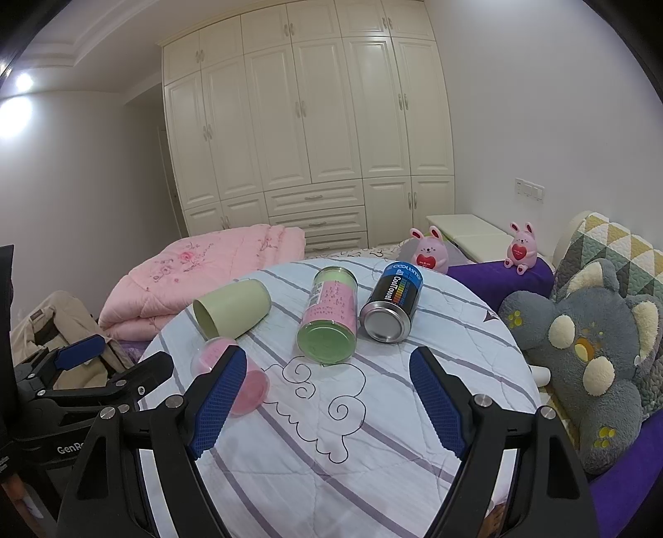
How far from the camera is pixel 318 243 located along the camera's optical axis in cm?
211.2

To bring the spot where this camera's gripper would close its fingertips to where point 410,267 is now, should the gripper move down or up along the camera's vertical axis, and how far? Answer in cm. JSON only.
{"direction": "up", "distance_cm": 6.0}

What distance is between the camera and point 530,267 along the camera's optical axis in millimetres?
643

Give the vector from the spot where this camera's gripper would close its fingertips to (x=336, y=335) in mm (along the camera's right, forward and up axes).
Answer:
(9, 139, -18)

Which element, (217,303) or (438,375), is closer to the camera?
(438,375)

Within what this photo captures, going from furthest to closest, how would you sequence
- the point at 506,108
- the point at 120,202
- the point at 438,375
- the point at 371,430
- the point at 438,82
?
the point at 120,202
the point at 438,82
the point at 506,108
the point at 371,430
the point at 438,375

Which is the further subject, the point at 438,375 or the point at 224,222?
the point at 224,222

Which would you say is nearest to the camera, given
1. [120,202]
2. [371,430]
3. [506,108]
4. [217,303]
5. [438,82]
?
[371,430]

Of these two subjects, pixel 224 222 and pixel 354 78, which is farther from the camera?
pixel 224 222

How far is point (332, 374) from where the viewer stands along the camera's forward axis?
0.894 feet

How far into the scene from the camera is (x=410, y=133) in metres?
1.67

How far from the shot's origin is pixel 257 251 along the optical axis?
3.971 ft

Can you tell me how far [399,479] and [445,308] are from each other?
0.833ft

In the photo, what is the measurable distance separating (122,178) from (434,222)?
10.330 feet

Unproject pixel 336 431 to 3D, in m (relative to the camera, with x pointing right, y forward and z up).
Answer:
(0.009, 0.207, -0.136)

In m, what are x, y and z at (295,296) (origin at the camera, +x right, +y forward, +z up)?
(-0.054, 0.432, -0.022)

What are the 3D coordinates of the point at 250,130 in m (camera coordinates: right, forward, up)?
(-0.599, 1.676, 1.204)

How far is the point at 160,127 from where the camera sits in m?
2.50

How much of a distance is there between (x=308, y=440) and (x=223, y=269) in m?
0.96

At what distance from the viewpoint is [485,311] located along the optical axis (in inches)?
12.73

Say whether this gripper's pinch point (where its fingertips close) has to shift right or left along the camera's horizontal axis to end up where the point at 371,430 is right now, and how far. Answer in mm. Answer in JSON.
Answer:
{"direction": "right", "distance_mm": 39}

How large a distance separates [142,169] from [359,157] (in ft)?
8.76

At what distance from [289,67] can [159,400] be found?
2.16 metres

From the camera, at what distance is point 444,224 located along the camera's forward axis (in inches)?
57.68

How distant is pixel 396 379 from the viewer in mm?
252

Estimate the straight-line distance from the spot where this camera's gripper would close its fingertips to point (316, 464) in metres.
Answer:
0.13

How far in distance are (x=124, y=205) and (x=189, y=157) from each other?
1.18 metres
